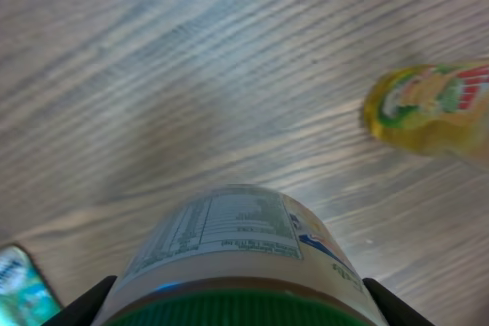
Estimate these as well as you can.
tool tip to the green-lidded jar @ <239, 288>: 1.5 in
